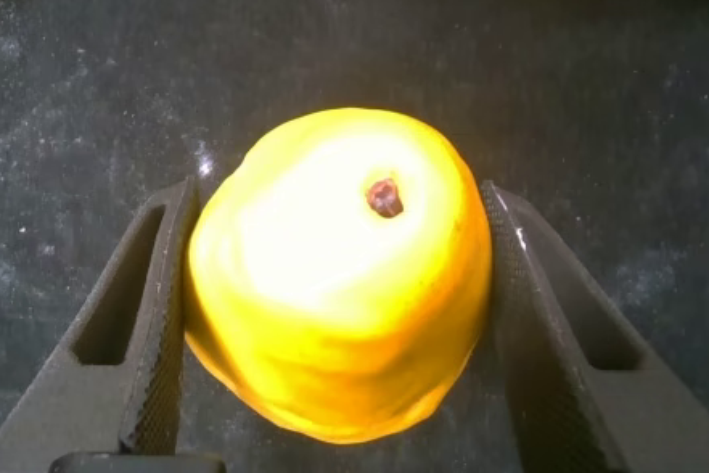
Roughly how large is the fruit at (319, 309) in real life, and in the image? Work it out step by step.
Actual size ≈ 6.8 cm
Edges: (254, 407), (438, 132)
Apparent size = √((438 - 254)² + (407 - 132)²) = 331 px
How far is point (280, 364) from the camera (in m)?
0.099
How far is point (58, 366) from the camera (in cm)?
8.4
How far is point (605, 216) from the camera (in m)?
0.140
